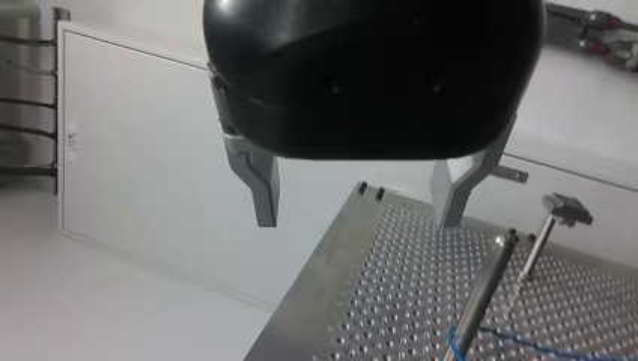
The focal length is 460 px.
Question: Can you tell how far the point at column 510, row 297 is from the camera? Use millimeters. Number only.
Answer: 523

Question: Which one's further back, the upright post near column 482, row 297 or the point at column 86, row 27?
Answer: point at column 86, row 27

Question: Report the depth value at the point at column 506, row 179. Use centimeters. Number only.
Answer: 114.0

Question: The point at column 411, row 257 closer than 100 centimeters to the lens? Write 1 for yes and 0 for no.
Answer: 1

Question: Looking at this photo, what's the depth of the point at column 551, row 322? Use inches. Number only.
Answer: 19.4

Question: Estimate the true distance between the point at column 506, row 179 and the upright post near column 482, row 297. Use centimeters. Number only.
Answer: 95.9

